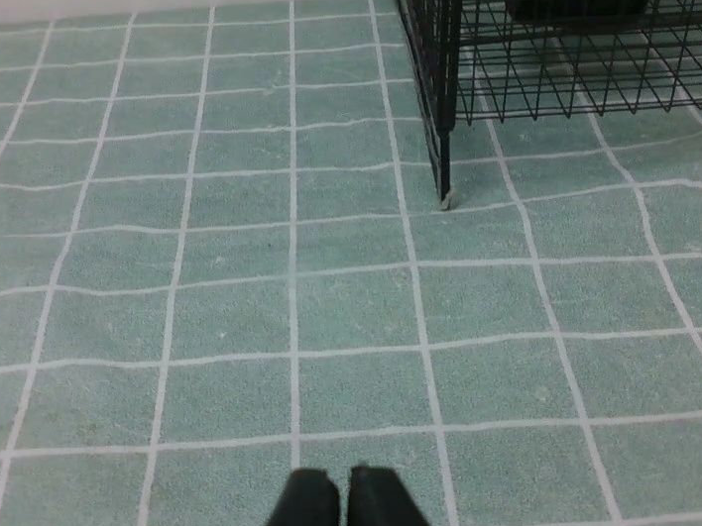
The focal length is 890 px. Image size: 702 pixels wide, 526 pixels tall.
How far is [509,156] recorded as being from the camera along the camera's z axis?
42.6cm

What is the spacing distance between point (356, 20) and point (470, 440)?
0.325 meters

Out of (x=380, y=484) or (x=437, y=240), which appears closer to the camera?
(x=380, y=484)

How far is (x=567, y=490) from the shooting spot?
0.279 metres

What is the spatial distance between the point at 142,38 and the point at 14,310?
24.1cm

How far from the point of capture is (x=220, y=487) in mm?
281

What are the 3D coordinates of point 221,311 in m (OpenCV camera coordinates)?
(-0.050, 0.019, 0.345)

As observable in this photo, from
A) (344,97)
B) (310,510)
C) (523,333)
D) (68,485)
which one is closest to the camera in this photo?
(310,510)

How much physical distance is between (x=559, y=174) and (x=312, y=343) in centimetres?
15.3

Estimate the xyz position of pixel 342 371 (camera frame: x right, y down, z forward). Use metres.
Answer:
(-0.003, 0.039, 0.320)

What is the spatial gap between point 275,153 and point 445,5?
11.7cm

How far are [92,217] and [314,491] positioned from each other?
1.035 ft

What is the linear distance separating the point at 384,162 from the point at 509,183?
59 mm

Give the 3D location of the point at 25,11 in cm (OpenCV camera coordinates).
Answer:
(-20.1, -15.5, 55.7)

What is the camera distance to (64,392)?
314 mm

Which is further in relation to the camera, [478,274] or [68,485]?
[478,274]

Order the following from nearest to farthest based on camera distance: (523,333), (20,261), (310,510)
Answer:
(310,510) < (523,333) < (20,261)

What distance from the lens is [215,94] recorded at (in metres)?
0.480

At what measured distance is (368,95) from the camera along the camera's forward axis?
1.557 feet

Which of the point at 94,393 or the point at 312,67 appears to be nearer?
the point at 94,393

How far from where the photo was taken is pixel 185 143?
0.444 m

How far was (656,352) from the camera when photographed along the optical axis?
325 millimetres

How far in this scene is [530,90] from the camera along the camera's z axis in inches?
18.52
